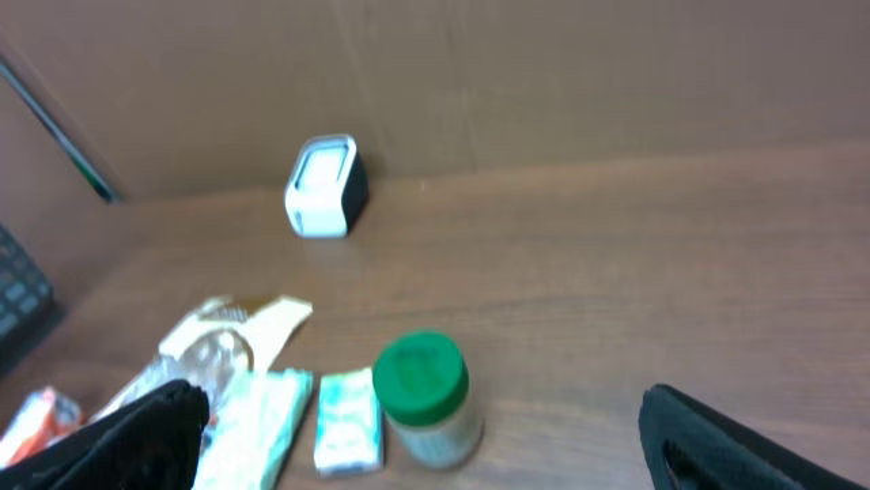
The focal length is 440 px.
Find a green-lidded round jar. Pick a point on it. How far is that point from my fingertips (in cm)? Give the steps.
Where the fingertips would meet: pixel (430, 405), depth ≈ 9.5 cm
Green-lidded round jar: pixel (422, 369), depth ≈ 30.4 cm
Forward = object depth - fingertip depth = 30.4 - 9.5 = 20.9 cm
Right of the fingertips ≈ -0.6 cm
Down from the fingertips ≈ 5.2 cm
Straight-line distance = sqrt(forward^2 + right^2 + down^2) = sqrt(20.9^2 + (-0.6)^2 + 5.2^2) = 21.5 cm
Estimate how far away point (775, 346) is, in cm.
34.1
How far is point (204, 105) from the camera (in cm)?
72.7
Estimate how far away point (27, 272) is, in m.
0.570
